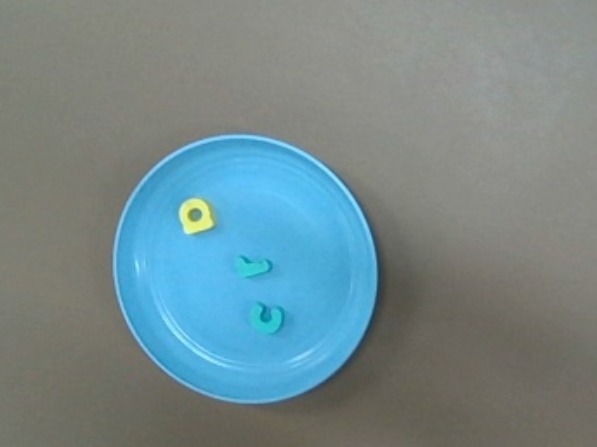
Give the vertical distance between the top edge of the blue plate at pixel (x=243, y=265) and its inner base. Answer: 21 millimeters
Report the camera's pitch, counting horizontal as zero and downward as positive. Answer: 75°
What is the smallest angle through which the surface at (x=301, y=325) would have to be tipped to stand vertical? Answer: 85°
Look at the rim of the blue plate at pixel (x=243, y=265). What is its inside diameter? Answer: 188 millimeters
